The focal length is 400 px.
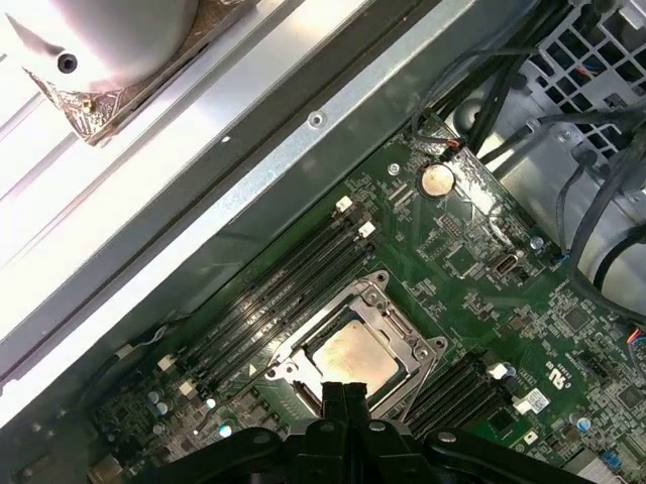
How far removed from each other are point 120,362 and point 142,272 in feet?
0.481

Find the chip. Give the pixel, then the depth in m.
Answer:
(353, 355), 0.247 m

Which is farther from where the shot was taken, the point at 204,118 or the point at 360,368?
the point at 204,118

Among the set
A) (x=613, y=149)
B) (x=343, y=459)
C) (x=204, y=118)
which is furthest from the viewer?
(x=204, y=118)

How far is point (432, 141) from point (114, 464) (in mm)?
273

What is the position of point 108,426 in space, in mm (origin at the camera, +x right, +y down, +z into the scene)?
(-139, 118, 260)

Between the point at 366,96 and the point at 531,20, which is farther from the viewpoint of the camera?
the point at 531,20

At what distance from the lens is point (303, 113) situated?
11.0 cm

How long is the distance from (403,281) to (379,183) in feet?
0.213

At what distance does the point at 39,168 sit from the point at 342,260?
0.235m

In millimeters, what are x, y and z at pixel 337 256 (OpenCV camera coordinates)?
(11, 6, 254)

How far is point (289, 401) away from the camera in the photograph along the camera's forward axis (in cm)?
25.7

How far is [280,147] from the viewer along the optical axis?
11.0 centimetres

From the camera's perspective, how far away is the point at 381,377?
246 millimetres

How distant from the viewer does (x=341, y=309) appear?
25.1 cm

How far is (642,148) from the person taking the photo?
179 millimetres

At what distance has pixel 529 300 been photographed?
9.84 inches

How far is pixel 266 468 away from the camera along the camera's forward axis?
10.4cm
